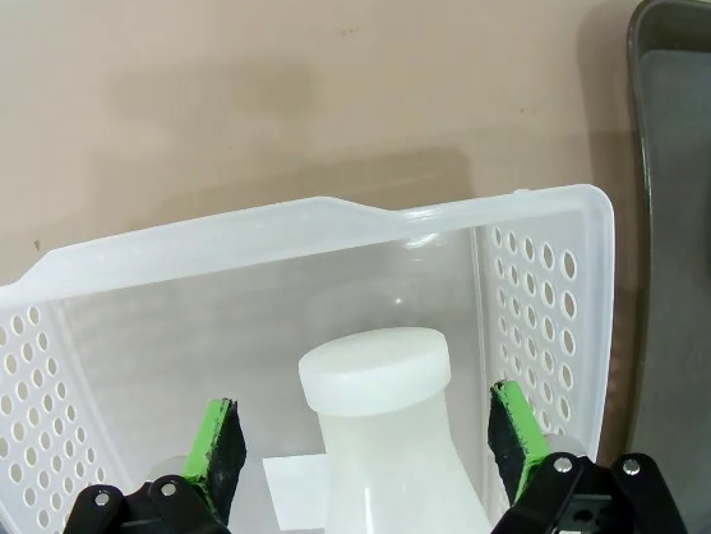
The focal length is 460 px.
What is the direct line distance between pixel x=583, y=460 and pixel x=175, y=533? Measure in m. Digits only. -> 0.096
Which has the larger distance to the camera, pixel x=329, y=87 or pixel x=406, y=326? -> pixel x=406, y=326
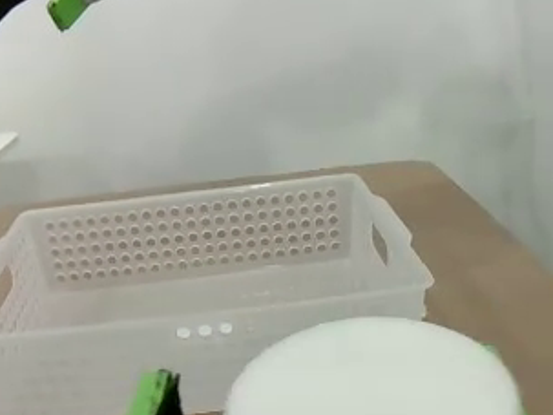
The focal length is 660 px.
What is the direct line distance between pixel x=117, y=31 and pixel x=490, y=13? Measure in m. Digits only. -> 0.776
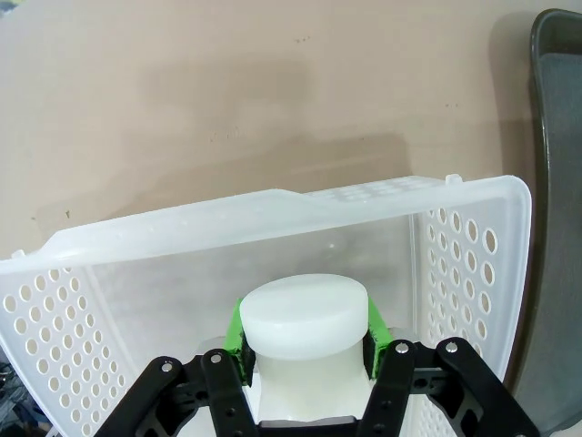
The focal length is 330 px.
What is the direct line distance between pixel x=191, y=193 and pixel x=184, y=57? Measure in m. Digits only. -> 0.066
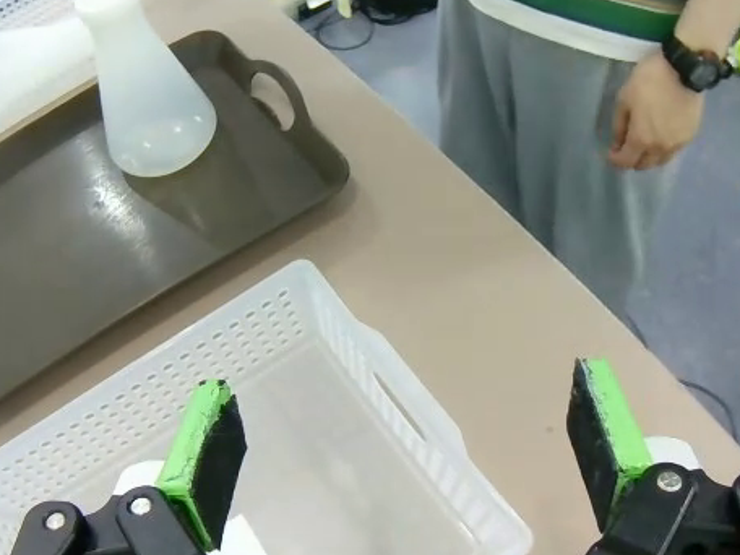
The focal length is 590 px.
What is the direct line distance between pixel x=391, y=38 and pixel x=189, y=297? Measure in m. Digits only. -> 1.734
